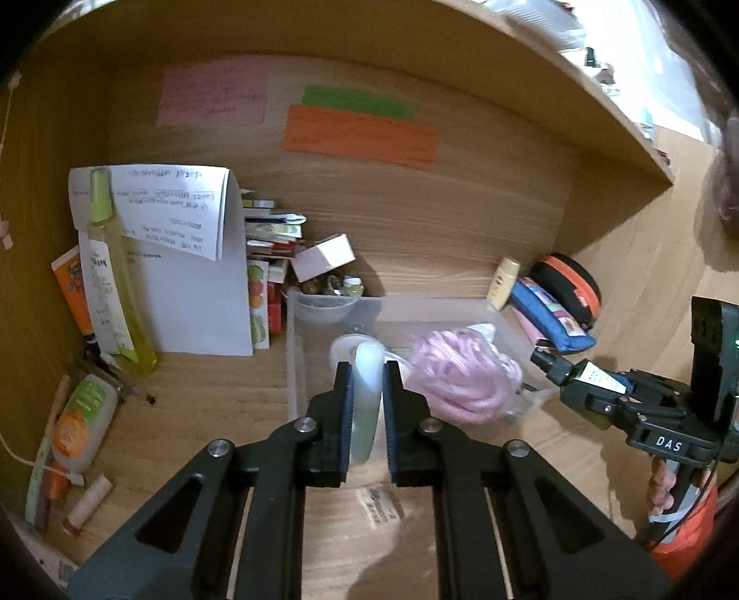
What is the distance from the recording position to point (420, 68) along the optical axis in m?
0.26

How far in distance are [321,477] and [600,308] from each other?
21.07 inches

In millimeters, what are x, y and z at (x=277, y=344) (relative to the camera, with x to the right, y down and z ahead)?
(-112, 56, 328)

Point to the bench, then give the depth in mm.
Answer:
(207,410), 227 mm

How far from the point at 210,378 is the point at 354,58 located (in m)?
0.40

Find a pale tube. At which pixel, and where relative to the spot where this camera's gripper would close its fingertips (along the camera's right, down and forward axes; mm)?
(367,392), offset (-1, 6, -13)

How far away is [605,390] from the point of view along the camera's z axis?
0.14 metres

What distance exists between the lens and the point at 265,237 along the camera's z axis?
25.0 centimetres

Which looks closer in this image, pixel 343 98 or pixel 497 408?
pixel 497 408

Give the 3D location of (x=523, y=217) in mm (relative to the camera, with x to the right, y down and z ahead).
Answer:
(277, -146, 444)

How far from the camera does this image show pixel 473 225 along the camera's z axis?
1.420 feet

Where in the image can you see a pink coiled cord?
[462, 379]

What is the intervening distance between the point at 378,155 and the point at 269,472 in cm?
36.8

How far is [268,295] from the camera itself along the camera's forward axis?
29.7 cm

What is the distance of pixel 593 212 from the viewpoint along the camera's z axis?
0.39 meters

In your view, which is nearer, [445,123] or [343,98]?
[343,98]

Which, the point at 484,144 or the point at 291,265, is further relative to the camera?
the point at 484,144

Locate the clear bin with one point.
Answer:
(294, 369)

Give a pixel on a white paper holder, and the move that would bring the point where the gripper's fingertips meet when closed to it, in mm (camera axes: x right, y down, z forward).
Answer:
[194,299], offset (-180, -33, 122)

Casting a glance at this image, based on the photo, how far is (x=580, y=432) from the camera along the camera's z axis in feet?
0.86

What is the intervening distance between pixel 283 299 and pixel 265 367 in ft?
0.28

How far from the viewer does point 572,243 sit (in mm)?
448
